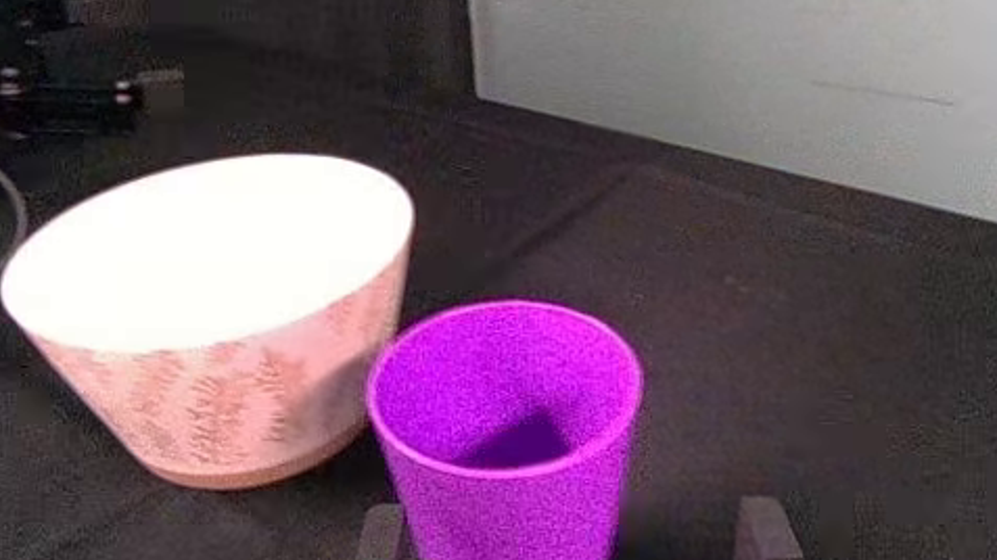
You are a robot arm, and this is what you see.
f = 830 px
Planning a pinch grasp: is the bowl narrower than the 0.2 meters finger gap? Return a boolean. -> true
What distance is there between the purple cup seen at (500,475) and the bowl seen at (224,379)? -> 0.105 meters
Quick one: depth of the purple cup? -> 0.168 meters
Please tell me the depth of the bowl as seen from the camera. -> 0.235 meters
